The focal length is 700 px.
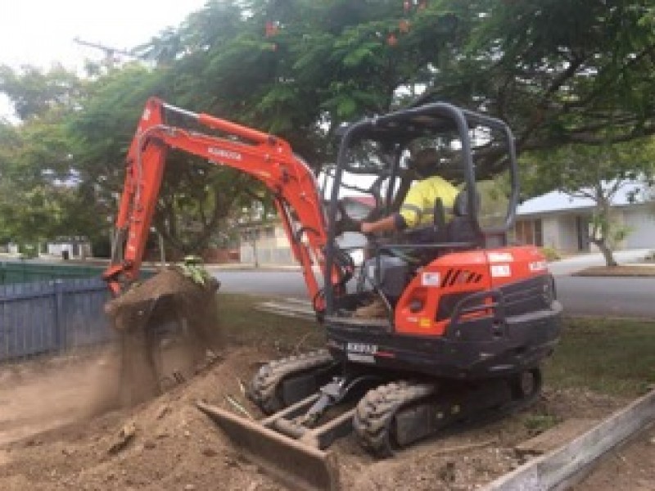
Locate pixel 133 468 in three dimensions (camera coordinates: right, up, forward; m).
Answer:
(-1.48, -1.70, 5.32)

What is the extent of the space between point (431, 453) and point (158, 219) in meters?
12.2

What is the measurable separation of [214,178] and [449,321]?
27.1ft

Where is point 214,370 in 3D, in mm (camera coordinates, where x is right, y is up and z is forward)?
(-1196, -1327, 7428)

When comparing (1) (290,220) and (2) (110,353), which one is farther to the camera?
(2) (110,353)

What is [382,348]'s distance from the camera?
5.42 metres

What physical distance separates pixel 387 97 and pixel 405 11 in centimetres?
115

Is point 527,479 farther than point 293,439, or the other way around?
point 293,439

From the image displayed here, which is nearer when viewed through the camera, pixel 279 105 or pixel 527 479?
pixel 527 479

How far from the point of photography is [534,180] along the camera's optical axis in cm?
2581

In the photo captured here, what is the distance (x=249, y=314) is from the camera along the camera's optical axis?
45.1ft

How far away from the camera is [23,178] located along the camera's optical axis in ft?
57.0

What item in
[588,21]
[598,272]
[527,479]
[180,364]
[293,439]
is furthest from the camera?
[598,272]

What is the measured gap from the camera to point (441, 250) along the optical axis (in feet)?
17.6

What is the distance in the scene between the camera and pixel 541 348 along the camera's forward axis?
18.1 ft

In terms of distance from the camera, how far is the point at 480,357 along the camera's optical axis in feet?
16.5

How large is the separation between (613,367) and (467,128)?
154 inches

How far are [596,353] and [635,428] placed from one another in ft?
10.2

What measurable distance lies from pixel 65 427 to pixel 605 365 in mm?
6104

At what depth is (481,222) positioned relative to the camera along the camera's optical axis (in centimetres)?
535

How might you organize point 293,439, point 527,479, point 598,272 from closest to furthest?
point 527,479, point 293,439, point 598,272

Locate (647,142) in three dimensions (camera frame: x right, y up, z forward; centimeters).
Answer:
(750, 241, 1634)

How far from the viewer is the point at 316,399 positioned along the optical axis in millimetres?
5735
